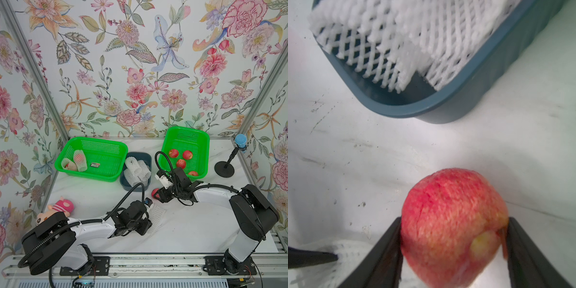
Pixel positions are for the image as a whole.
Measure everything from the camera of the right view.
In camera coordinates, the bare apple at column 454, row 197 has a depth of 81 mm.
The depth of pixel column 403, row 222 is 88 mm.
Of pixel column 421, row 213 and pixel column 314, row 135, the one with the larger depth is pixel column 314, row 135.
Relative to the camera, pixel column 475, row 123 sits at a depth of 135 mm.
The camera sees pixel column 439, row 97 at a depth of 84 mm.
Of the two, pixel column 400, row 231 and pixel column 338, row 235, the farther is pixel column 338, row 235.
